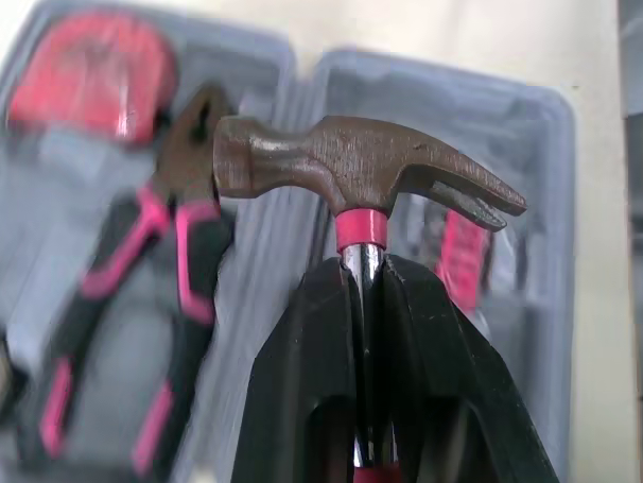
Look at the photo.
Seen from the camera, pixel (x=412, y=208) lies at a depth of 17.5cm.
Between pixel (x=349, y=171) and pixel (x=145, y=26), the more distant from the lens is pixel (x=145, y=26).
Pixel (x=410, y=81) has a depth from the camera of 18.7cm.
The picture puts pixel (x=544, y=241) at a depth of 17.1cm.
